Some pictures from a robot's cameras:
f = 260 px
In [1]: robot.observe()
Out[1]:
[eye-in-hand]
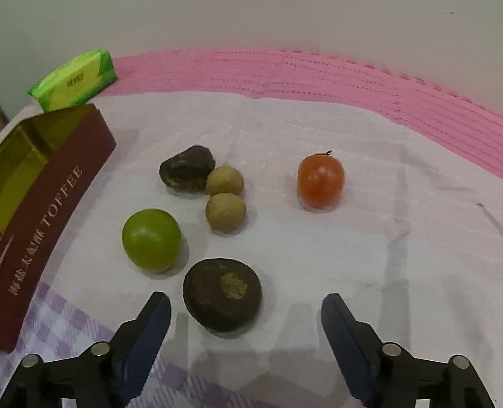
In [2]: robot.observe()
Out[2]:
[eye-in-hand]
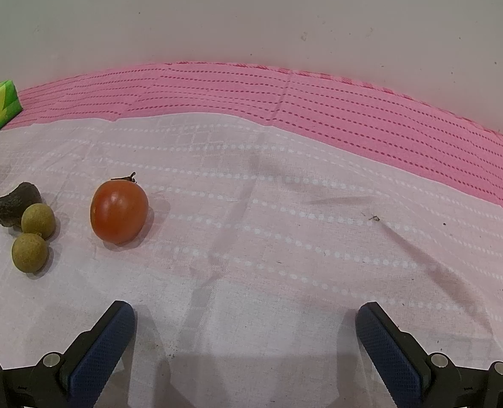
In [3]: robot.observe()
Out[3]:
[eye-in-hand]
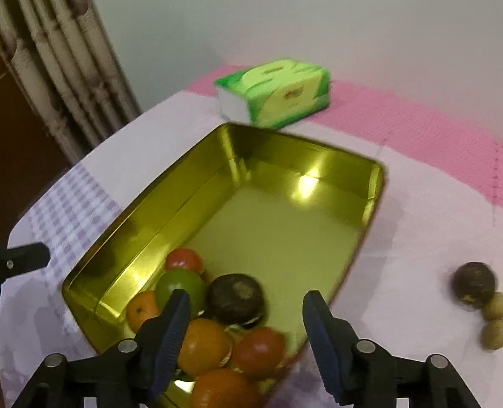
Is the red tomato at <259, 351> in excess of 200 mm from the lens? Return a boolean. false
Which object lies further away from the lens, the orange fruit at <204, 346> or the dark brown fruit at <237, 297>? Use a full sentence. Of the orange fruit at <204, 346> and the dark brown fruit at <237, 297>, the one sitting further away is the dark brown fruit.
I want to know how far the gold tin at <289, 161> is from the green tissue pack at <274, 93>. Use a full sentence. distance from the gold tin at <289, 161> to the green tissue pack at <274, 93> is roughly 96 mm
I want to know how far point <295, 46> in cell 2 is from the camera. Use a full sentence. The z-distance from the camera to point <295, 46> in cell 2 is 272 mm.
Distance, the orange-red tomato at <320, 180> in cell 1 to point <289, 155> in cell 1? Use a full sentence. Measured point to point, the orange-red tomato at <320, 180> in cell 1 and point <289, 155> in cell 1 are 54 mm apart.
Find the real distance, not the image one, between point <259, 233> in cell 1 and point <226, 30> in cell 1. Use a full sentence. The estimated distance from point <226, 30> in cell 1 to point <259, 233> in cell 1 is 342 mm.
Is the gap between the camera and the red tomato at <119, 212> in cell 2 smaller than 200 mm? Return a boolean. true
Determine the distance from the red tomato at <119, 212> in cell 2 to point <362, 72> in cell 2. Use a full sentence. The vector from the red tomato at <119, 212> in cell 2 to point <362, 72> in cell 2 has a length of 304 mm.
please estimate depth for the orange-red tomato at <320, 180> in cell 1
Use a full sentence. The distance between the camera and the orange-red tomato at <320, 180> in cell 1 comes out to 158 mm.
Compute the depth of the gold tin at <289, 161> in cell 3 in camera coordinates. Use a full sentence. Seen from the camera, the gold tin at <289, 161> in cell 3 lies at a depth of 262 mm.
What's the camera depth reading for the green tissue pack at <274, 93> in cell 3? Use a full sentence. Seen from the camera, the green tissue pack at <274, 93> in cell 3 lies at a depth of 296 mm.
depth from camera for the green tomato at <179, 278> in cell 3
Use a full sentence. The estimated depth of the green tomato at <179, 278> in cell 3 from the camera is 159 mm.
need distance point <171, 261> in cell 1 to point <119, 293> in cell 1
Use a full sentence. The real-world distance between point <171, 261> in cell 1 and point <119, 293> in cell 1 is approximately 45 mm.
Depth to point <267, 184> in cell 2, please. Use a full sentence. In camera coordinates, point <267, 184> in cell 2 has a depth of 156 mm.
